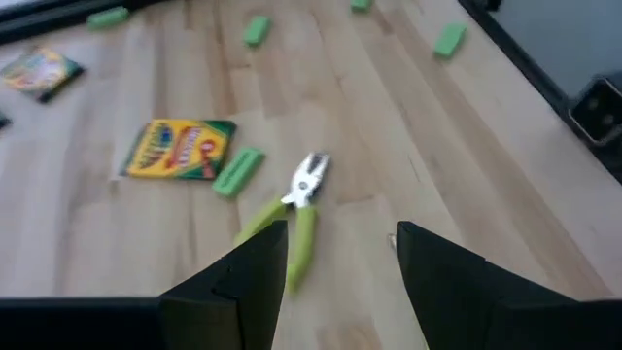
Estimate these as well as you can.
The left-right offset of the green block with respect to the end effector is 83 mm left.
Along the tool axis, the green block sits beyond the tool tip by 188 mm.
